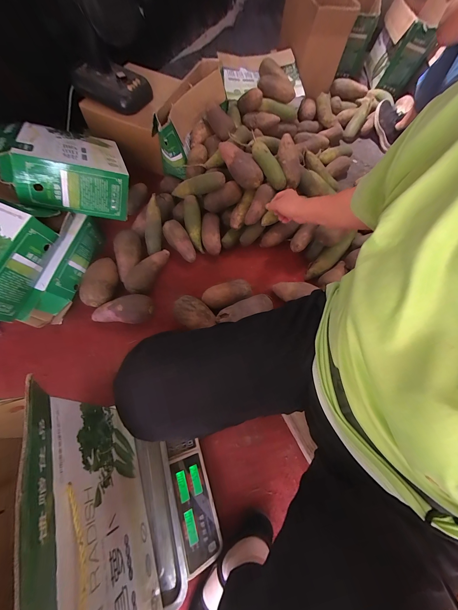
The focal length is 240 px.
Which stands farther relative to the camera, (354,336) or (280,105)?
(280,105)

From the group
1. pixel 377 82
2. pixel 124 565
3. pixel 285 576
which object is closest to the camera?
pixel 285 576

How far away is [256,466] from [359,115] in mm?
1468

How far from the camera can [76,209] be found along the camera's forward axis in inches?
27.64

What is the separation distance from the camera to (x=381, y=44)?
1292mm

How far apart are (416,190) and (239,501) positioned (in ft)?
2.200

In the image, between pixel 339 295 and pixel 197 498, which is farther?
pixel 197 498

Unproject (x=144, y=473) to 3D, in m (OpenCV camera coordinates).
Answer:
(-0.170, 0.339, 0.493)

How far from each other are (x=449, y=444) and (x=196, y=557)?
1.768 feet

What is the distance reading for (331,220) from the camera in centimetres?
51.4

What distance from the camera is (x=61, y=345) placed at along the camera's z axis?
0.673 metres

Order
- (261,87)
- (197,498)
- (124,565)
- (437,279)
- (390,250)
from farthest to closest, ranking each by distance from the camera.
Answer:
(261,87) → (197,498) → (124,565) → (390,250) → (437,279)

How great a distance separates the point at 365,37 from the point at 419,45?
259mm

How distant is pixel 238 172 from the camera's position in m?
0.764

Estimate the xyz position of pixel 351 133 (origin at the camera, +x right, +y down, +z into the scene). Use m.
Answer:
(0.579, -0.809, 1.156)

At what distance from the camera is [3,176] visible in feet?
1.960

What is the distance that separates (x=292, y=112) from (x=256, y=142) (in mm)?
434

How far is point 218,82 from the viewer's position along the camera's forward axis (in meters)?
0.917

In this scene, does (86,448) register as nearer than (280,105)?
Yes

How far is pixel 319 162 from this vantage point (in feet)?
3.251

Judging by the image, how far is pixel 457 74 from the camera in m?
0.760

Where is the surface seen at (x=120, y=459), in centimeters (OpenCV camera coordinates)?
(-18.7, 26.7, 42.2)

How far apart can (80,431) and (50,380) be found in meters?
0.407
